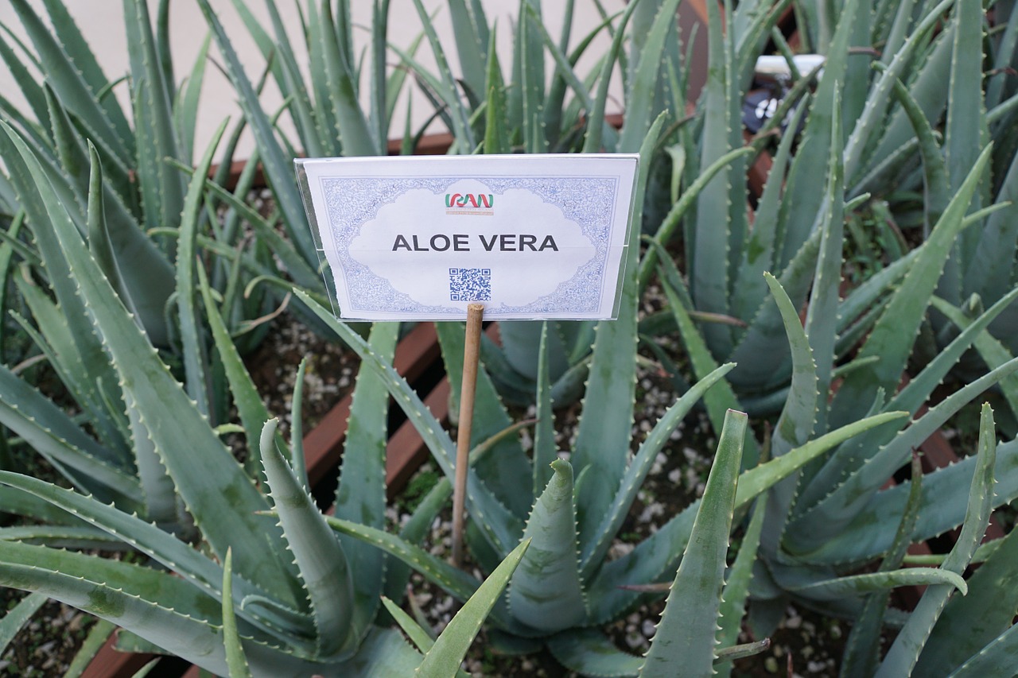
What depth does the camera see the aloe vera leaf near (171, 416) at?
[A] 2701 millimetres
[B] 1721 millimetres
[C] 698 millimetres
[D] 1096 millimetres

C

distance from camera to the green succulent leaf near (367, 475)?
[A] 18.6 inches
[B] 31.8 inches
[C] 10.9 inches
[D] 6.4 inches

B

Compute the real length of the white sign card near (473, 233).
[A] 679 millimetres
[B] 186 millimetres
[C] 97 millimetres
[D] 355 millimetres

B

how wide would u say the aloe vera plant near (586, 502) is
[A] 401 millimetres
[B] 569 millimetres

A

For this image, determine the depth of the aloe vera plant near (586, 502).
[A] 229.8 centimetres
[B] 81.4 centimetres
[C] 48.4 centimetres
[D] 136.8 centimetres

B

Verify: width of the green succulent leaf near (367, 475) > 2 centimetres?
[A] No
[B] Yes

B

